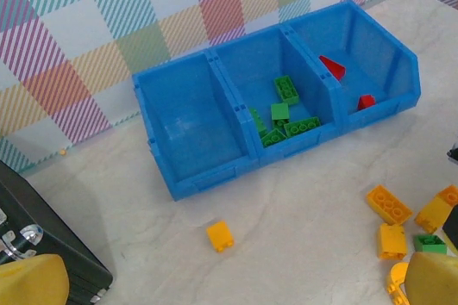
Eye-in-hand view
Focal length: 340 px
The physical width of the orange lego at pixel column 384, row 202 comes out to 37 mm.
From the image, the width of the small orange studded plastic brick at pixel column 218, row 233 is estimated at 33 mm.
The yellow brick at pixel column 391, row 237 is roughly 37 mm across.
Between the orange lego at pixel column 384, row 202 and the black case at pixel column 9, row 225, the one lying at greater depth is the orange lego.
From the viewpoint of this photo, the small orange studded plastic brick at pixel column 218, row 233 is 516 mm away.
